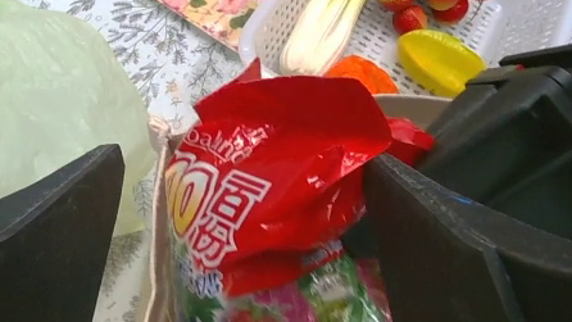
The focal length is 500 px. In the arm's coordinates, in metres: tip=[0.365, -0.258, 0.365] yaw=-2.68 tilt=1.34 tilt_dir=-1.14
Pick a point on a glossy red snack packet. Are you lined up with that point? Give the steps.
Glossy red snack packet: at (264, 193)
Going straight down, the gripper lands at: (238, 164)
Error right in the picture ≈ 0.007 m
Error up in the picture ≈ -0.011 m
Picture right, in the arm's axes = (cos(yaw), sin(yaw)) = (cos(-2.68), sin(-2.68)) = (-0.895, -0.445)
Picture up, in the arm's axes = (-sin(yaw), cos(yaw)) = (0.445, -0.895)
Move = error right · picture right + error up · picture up = 0.007 · (-0.895, -0.445) + (-0.011) · (0.445, -0.895) = (-0.011, 0.007) m
Target = tip + move = (0.365, -0.258) + (-0.011, 0.007) = (0.354, -0.251) m
Distance to move = √((-0.011)² + 0.007²) = 0.013 m
Lined up (within 0.02 m)? 0.013 < 0.02, so yes
